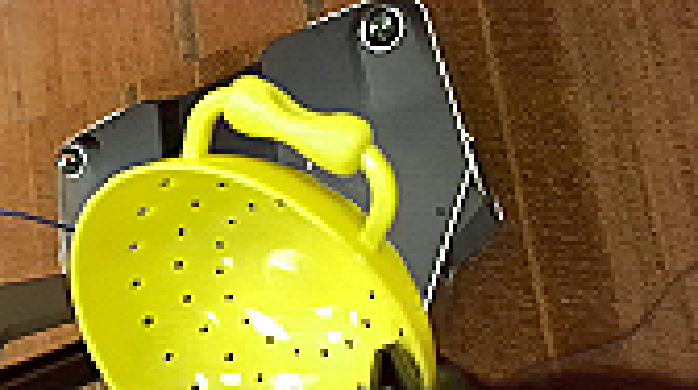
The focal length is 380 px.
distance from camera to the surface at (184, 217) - 14.9 centimeters
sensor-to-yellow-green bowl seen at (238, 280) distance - 15.2 centimeters
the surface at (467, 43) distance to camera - 69.2 centimeters
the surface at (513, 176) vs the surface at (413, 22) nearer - the surface at (413, 22)
